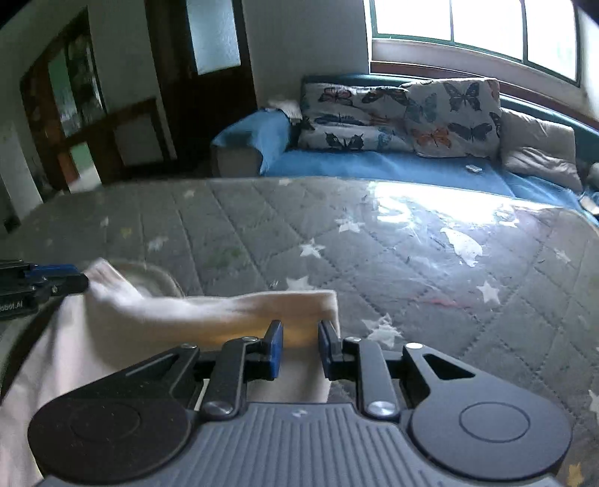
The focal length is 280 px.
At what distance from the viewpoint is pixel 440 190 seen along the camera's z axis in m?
0.302

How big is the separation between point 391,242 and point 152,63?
8.050ft

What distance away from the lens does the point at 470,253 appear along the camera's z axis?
0.216 metres

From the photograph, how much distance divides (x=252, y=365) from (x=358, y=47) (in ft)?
6.013

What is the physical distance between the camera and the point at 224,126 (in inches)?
79.06

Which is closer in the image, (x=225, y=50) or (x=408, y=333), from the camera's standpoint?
(x=408, y=333)

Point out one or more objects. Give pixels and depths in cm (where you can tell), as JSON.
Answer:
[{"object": "blue sofa", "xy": [374, 165], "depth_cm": 115.9}, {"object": "grey quilted mattress", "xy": [411, 255], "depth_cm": 22.2}, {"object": "bright window", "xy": [467, 22]}]

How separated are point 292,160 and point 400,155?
52.9cm

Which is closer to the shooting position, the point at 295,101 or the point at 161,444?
the point at 161,444

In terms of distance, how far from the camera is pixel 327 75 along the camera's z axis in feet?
4.775

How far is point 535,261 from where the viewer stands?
197 mm

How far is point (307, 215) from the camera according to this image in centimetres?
28.2

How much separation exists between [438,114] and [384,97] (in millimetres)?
301

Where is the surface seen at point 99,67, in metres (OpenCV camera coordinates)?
(-1.917, -1.837, 1.637)

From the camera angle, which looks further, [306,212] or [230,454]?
[306,212]

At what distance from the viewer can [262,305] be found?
0.520 ft

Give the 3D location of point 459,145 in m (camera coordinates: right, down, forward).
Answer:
(0.833, -0.598, 1.194)

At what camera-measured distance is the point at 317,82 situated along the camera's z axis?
143.1 cm
